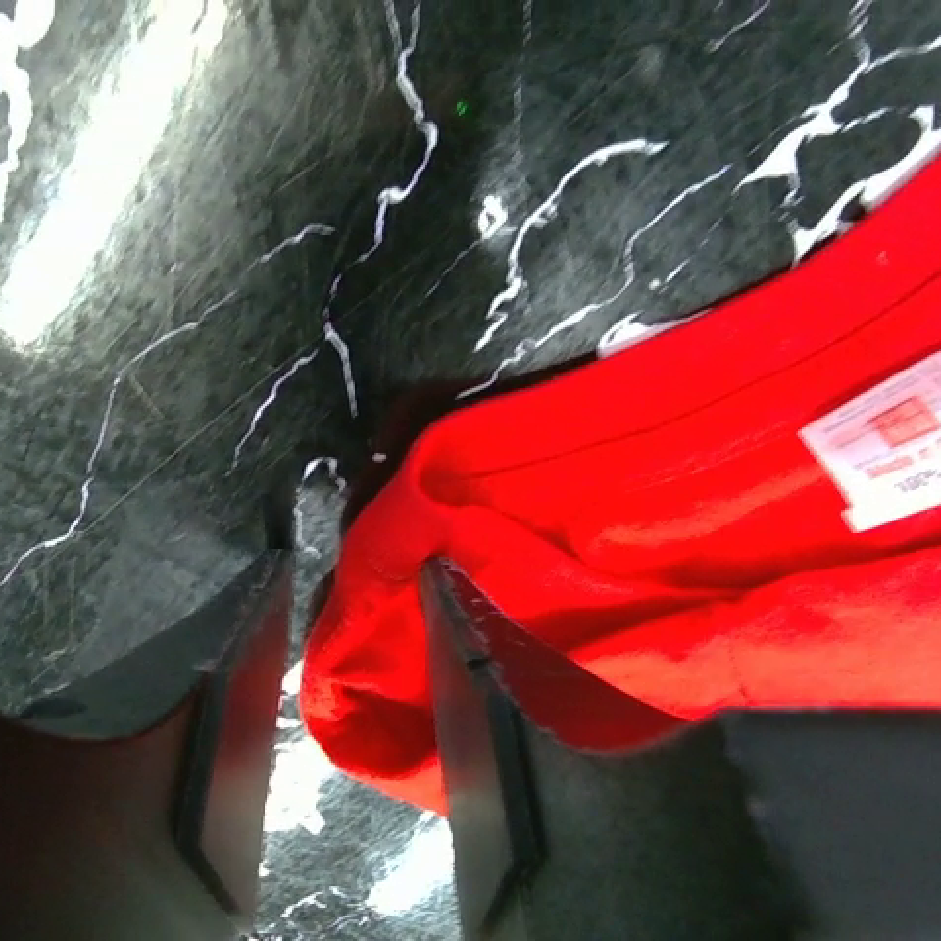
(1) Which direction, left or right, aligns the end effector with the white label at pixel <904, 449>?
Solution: right
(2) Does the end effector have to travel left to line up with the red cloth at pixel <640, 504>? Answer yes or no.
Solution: no
